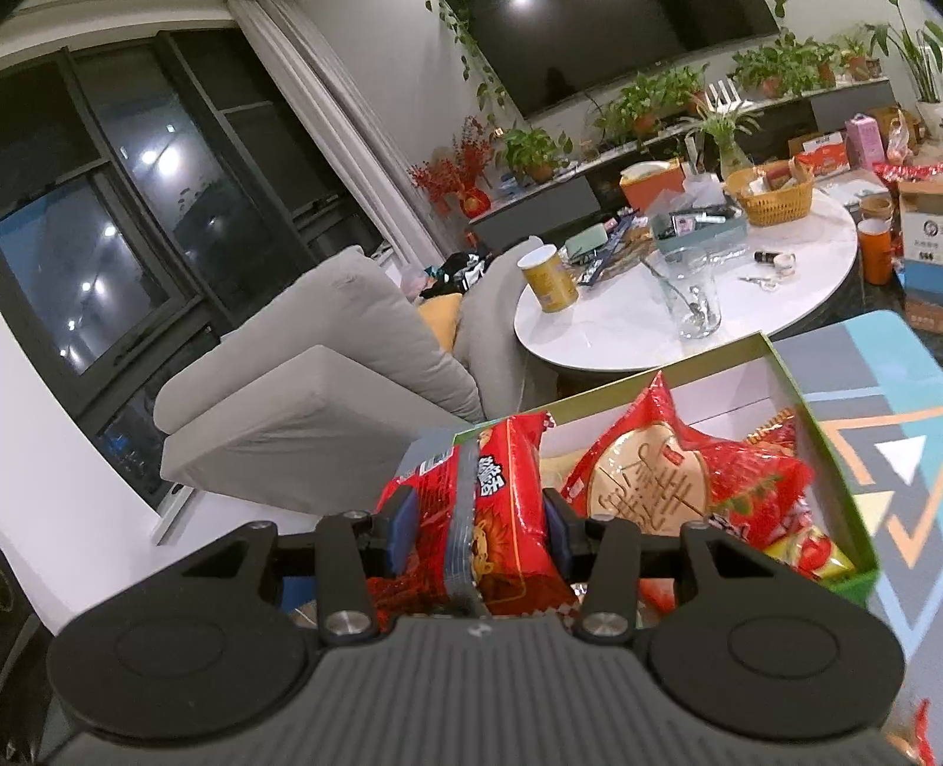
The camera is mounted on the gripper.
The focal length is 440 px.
### Before I pick it up, is the mug seen at (551, 283) wider than 20 cm?
A: No B: Yes
A

### What size is the mug seen at (551, 283) along its longest edge?
A: 25.3 cm B: 13.3 cm C: 48.2 cm
B

### How much distance separates the camera from the mug seen at (551, 283)?
A: 83.6 cm B: 37.4 cm C: 55.9 cm
A

### How far into the scene is the green box seen at (840, 511), counting from the camera?
A: 7.7 cm B: 16.6 cm
B

